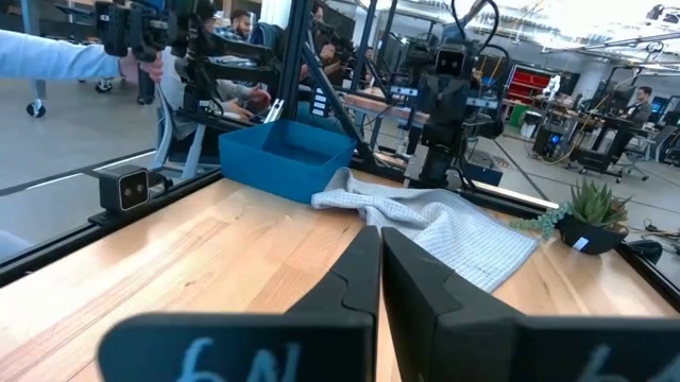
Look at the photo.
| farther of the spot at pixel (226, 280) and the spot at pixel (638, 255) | spot at pixel (638, 255) |
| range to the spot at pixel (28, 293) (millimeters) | 286 |
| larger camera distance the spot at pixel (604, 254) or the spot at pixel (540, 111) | spot at pixel (540, 111) |
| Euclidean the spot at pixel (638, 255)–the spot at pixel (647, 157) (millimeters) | 5168 |
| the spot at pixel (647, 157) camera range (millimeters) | 4438 |
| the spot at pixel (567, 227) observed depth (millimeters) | 623 |
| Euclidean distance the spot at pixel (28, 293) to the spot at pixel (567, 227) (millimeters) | 752 |
